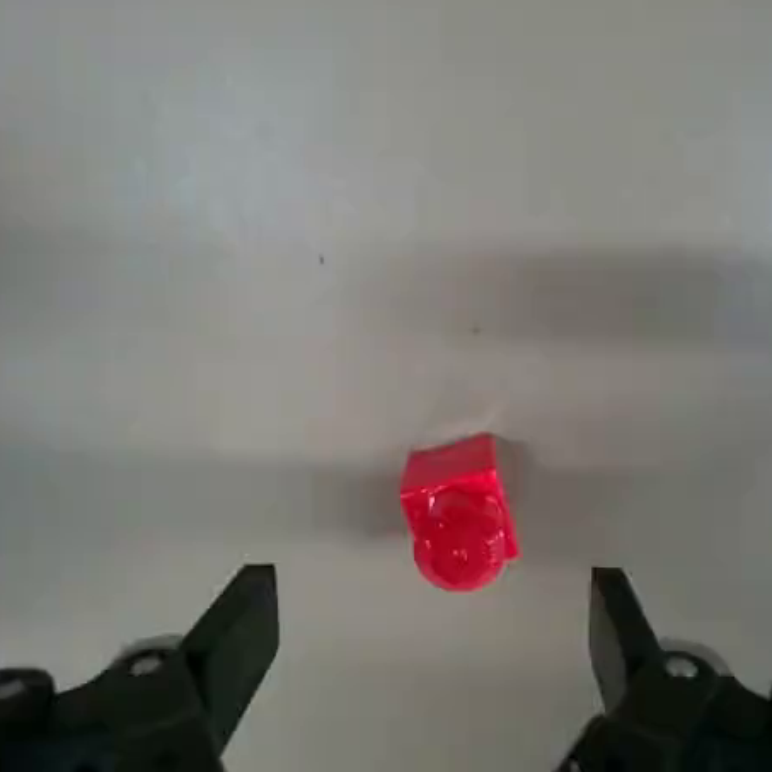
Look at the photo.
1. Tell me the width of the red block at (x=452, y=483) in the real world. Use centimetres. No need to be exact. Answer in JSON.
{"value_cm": 3}
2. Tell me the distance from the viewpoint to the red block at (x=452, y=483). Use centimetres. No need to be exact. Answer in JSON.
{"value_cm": 20}
